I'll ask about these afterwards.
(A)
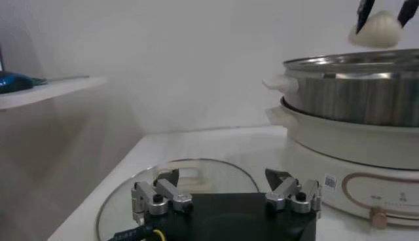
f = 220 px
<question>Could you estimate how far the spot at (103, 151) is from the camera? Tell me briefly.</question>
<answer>76.9 cm from the camera.</answer>
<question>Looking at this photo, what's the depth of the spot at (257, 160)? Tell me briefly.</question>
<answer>Looks like 50.3 cm.</answer>
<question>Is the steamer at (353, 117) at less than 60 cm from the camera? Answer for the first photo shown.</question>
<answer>yes</answer>
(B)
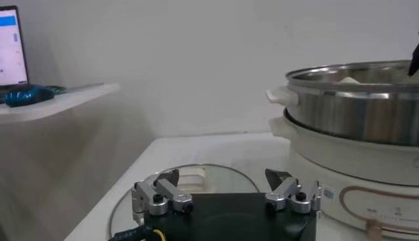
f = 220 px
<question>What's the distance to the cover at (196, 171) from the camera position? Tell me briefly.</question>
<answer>Estimated at 40.1 cm.</answer>
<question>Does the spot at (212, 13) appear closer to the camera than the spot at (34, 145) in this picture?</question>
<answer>yes</answer>
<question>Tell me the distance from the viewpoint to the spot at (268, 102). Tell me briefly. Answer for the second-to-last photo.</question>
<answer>Looks like 69.9 cm.</answer>
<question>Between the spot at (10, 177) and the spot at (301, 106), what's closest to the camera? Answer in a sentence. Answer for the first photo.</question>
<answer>The spot at (301, 106) is the nearer one.</answer>
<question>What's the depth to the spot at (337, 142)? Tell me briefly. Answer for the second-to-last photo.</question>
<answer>29.1 cm.</answer>
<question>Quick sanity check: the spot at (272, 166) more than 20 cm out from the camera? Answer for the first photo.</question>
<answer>yes</answer>
